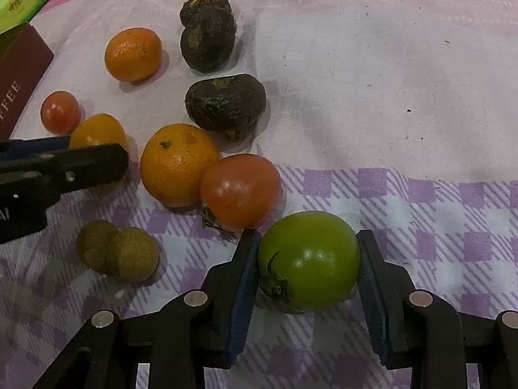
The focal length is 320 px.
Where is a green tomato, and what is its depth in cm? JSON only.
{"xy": [309, 260], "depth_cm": 9.6}
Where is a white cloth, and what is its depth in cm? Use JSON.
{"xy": [407, 55], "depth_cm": 17.6}
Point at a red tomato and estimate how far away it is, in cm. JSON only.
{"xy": [241, 190], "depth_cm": 11.8}
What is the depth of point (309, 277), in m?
0.095
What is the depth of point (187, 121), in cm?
17.0
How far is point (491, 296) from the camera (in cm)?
10.9
